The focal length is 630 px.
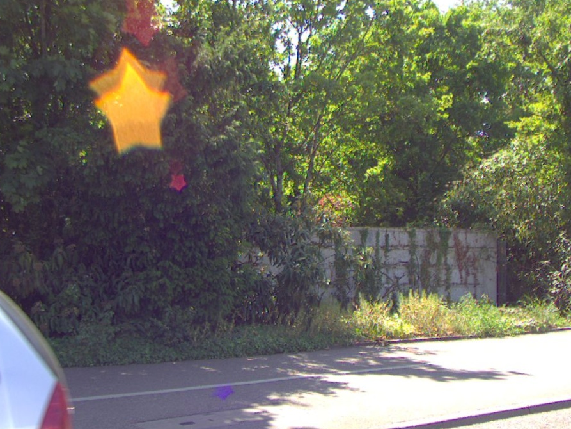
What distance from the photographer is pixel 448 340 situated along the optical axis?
11.5 m

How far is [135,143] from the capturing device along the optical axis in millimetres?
9059

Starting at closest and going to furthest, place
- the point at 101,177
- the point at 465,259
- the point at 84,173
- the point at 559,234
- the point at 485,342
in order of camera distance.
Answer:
the point at 101,177 < the point at 84,173 < the point at 485,342 < the point at 559,234 < the point at 465,259

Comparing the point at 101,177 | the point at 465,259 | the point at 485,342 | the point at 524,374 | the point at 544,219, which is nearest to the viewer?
the point at 524,374

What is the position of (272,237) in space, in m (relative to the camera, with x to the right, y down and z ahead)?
(-0.28, 0.43, 12.60)

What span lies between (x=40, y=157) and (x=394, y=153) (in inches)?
1034

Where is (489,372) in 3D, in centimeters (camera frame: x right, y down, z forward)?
(260, 198, 840)

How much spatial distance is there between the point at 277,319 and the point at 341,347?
150 centimetres

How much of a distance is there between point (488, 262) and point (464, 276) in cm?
103

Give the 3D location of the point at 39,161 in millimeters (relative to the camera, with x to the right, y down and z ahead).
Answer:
(-3656, -770, 9084)

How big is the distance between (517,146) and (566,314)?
20.2 feet

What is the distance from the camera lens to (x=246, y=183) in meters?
13.2

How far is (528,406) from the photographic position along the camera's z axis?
6.92m

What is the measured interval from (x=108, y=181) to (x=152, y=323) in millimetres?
8330

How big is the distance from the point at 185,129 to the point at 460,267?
14488 mm

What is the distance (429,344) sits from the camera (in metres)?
11.0

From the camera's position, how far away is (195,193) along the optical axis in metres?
10.2

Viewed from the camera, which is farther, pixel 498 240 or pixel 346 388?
pixel 498 240

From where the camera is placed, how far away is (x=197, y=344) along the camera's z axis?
380 inches

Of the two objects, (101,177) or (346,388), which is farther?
(101,177)

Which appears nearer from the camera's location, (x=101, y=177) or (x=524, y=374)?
(x=524, y=374)

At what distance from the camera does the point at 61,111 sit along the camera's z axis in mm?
8611

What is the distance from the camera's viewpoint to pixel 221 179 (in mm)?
10790
